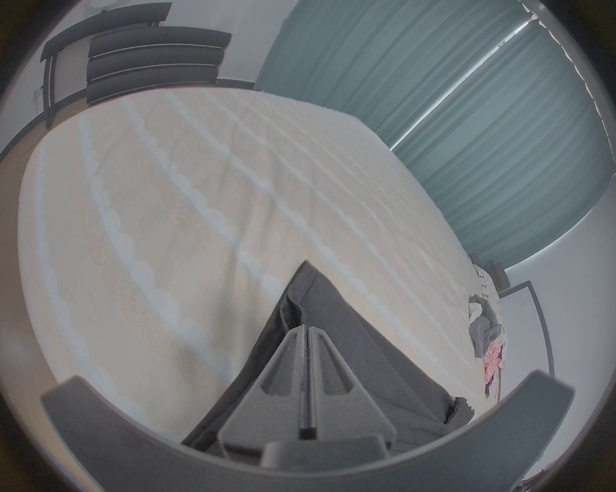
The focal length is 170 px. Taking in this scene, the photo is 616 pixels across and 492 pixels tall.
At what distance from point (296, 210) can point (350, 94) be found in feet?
5.179

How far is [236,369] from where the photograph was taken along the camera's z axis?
3.85 inches

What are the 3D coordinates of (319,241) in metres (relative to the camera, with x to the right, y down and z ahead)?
(0.014, -0.006, 0.198)

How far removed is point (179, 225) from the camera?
0.120m

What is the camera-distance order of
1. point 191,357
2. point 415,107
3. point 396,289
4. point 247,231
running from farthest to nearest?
point 415,107 > point 396,289 > point 247,231 > point 191,357

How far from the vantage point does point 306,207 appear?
0.214 m

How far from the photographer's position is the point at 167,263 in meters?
0.104

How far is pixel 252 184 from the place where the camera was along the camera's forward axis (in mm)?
184

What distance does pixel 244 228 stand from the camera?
0.501 feet

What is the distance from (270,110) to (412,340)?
54.2 cm

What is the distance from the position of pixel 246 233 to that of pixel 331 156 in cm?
28.9

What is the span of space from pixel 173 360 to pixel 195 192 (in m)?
0.145

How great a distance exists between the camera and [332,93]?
115.2 cm

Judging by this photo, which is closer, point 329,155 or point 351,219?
point 351,219

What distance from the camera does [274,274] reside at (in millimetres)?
148

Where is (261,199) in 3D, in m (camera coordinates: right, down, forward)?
(-0.052, -0.052, 0.179)

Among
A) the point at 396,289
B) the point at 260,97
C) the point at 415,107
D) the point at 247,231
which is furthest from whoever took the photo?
the point at 415,107

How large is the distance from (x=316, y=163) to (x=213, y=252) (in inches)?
9.63

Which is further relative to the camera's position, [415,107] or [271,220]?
[415,107]

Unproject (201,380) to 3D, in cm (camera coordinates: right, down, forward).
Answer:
(-7.2, 9.1, 8.2)

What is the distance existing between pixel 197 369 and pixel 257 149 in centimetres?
26.6

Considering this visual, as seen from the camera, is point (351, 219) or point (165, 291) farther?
point (351, 219)

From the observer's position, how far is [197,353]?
9.0 cm
